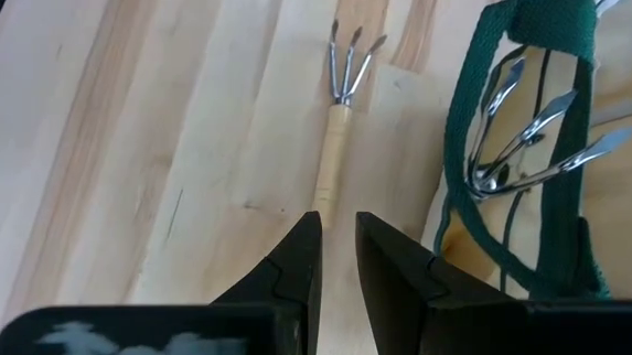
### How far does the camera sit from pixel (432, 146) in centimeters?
29.5cm

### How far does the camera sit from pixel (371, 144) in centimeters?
28.4cm

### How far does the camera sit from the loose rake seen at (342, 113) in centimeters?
28.3cm

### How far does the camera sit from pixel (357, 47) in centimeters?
29.5cm

